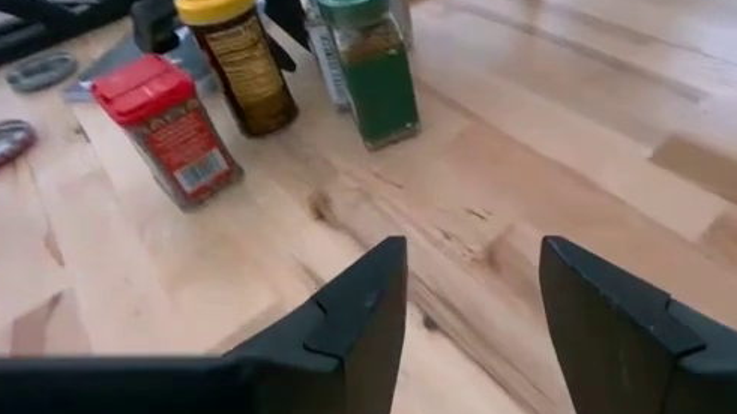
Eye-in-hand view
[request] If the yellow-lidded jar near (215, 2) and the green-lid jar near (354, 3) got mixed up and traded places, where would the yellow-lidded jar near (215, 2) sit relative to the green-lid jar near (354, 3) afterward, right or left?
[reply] right
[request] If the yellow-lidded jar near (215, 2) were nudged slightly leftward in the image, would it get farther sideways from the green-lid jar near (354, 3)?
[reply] yes
